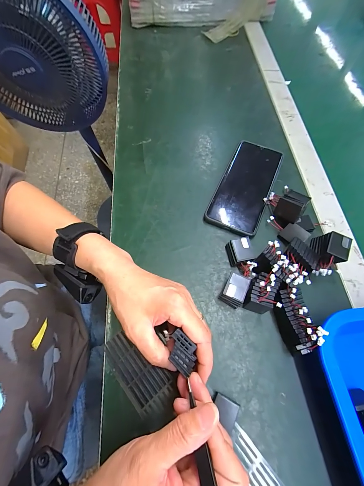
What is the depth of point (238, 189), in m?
0.327
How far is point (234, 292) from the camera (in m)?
0.256
